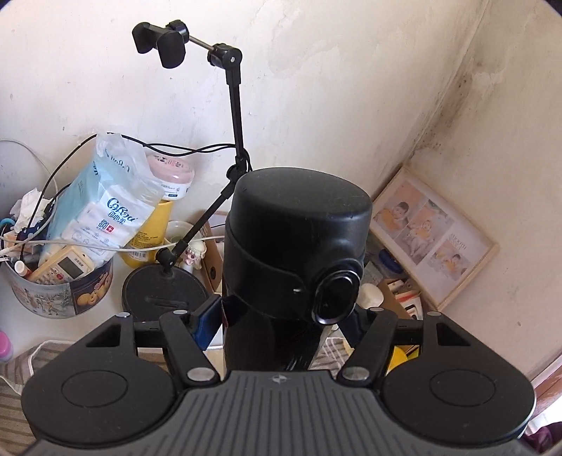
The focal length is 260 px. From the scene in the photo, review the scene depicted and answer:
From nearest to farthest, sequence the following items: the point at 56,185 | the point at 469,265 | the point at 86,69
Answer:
the point at 86,69, the point at 56,185, the point at 469,265

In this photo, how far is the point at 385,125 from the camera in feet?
2.024

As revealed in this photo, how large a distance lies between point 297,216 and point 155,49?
0.441 m

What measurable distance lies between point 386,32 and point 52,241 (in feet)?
2.477

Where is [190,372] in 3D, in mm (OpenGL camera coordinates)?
(-23, -37, -60)

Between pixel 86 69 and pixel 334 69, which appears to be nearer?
pixel 86 69

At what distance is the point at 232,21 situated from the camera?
33.9 centimetres

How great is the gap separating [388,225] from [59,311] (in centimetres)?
81.0

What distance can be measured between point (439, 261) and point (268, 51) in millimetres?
630

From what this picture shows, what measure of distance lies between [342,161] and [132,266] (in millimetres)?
547

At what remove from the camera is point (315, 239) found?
0.082 meters

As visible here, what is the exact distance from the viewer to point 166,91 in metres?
0.380

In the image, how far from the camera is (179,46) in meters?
0.161

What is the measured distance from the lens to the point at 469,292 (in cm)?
53.2

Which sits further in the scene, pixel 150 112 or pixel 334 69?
pixel 334 69

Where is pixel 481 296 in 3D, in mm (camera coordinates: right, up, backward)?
(511, -158, -501)

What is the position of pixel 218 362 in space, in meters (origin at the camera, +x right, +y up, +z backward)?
(-0.099, -0.213, -0.390)

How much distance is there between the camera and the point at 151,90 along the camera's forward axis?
1.206 feet

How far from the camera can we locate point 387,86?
0.540 metres

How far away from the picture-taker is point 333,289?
91 mm

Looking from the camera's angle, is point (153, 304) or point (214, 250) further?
point (214, 250)

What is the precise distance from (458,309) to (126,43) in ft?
3.014

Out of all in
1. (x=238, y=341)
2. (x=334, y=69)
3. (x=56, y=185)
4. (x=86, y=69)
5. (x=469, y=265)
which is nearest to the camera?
(x=238, y=341)
